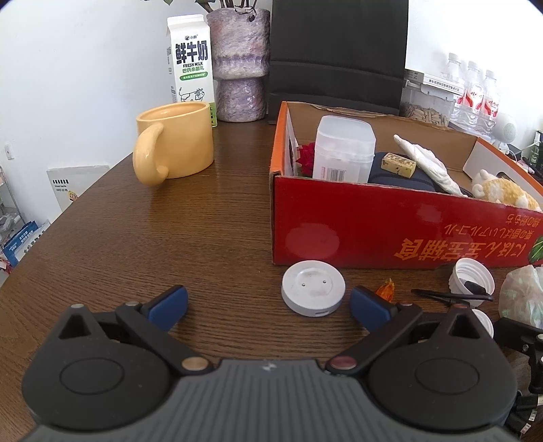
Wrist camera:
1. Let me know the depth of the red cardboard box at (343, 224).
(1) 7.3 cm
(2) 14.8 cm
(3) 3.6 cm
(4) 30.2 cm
2
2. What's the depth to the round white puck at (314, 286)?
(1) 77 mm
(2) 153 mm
2
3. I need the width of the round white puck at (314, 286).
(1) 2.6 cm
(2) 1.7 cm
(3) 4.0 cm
3
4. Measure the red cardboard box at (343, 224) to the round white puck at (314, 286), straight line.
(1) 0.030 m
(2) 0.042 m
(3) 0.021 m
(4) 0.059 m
2
